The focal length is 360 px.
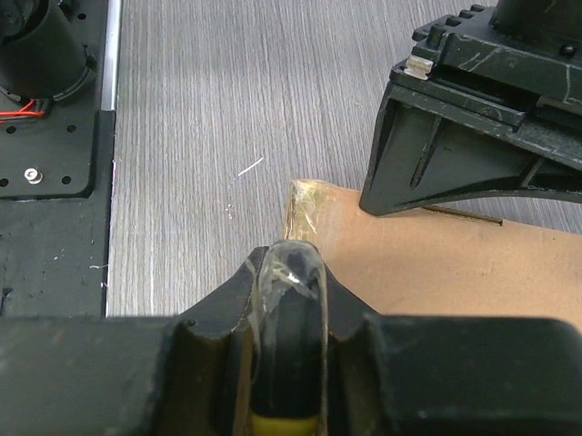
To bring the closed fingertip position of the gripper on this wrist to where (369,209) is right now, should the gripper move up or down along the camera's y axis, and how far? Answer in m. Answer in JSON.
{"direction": "up", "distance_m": 0.023}

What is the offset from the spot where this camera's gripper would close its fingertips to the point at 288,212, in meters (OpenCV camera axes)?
(0.001, -0.021, 0.052)

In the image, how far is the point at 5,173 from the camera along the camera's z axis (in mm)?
242

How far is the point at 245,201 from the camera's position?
10.31 inches

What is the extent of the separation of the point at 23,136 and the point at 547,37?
0.31 m

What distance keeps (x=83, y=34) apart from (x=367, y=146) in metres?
0.24

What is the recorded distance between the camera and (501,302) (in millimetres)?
196

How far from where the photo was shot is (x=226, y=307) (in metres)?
0.09

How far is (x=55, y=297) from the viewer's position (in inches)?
9.04

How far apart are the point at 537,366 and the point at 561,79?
0.11 m

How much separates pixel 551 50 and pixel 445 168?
5.7 centimetres

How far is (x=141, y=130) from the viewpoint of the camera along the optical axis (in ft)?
0.88

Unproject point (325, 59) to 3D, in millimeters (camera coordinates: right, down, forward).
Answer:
(28, -136, 304)

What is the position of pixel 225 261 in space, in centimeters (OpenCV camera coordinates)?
(-4.6, 3.0, 24.8)

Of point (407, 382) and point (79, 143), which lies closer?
point (407, 382)

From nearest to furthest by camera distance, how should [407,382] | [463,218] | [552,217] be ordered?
[407,382] < [463,218] < [552,217]

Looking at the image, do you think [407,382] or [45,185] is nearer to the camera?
[407,382]

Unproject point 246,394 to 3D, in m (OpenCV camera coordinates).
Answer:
(-0.009, 0.034, 0.068)

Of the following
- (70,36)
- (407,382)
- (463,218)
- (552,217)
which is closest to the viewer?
(407,382)

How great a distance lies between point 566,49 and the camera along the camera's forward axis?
0.356 ft

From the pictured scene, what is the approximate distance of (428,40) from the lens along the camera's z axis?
0.12 meters

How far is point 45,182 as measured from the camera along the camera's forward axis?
24.3 centimetres

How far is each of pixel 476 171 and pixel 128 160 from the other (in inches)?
9.04

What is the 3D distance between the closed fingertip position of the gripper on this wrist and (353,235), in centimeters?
6.2

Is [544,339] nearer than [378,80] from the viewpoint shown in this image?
Yes

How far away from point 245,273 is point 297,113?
0.20 m

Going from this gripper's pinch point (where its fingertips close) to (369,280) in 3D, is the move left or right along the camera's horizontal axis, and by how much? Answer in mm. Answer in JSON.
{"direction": "right", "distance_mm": 45}
